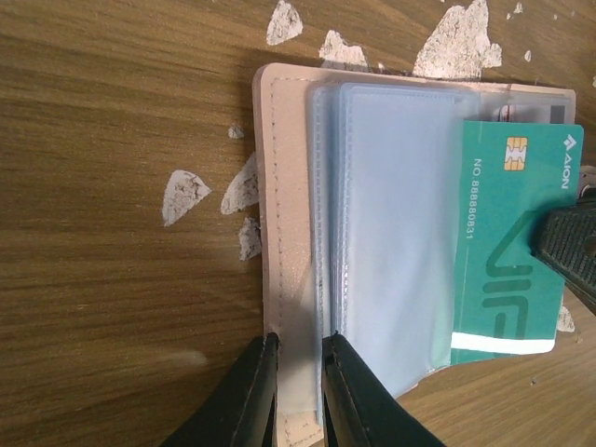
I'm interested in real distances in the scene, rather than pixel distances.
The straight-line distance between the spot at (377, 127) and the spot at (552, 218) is 7.6 centimeters.
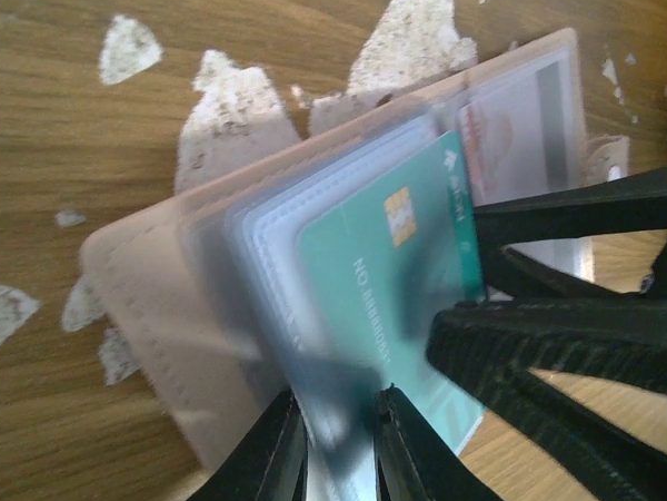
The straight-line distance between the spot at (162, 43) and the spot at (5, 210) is 3.6 centimeters.
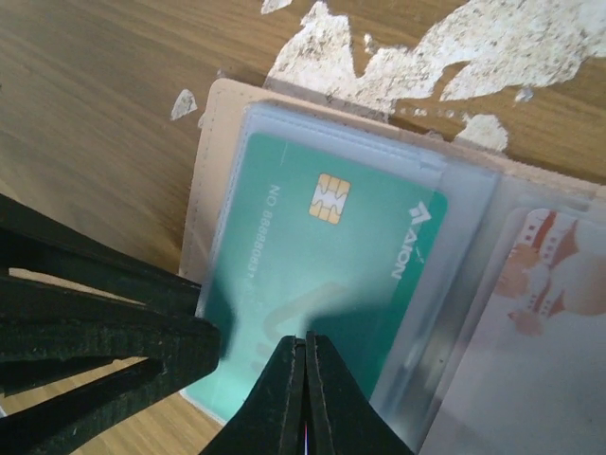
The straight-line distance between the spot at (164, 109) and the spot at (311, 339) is 9.7 centimeters.
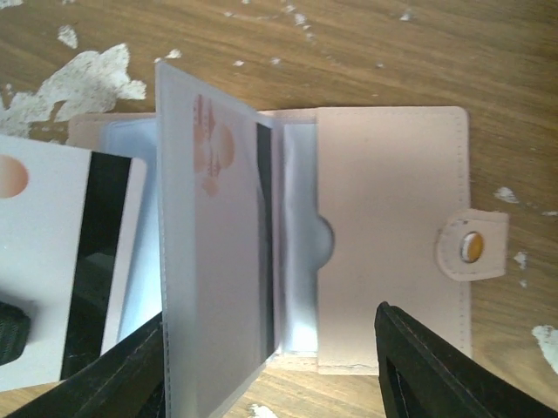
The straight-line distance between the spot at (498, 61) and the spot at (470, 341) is 11.2 centimeters.
